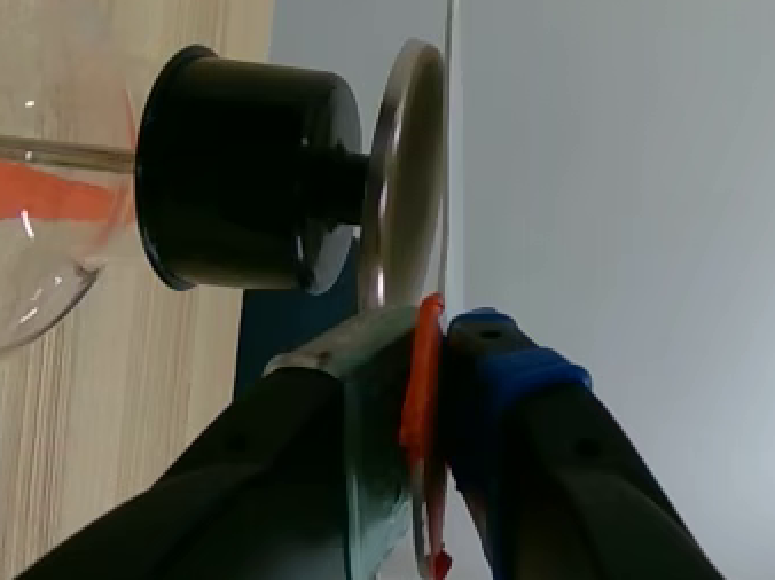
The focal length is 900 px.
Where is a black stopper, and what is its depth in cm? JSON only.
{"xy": [248, 166], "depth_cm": 13.2}
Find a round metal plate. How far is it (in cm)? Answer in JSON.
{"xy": [386, 223], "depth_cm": 13.7}
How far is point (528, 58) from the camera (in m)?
1.152
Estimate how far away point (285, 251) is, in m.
0.139
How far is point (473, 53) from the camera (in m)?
1.151
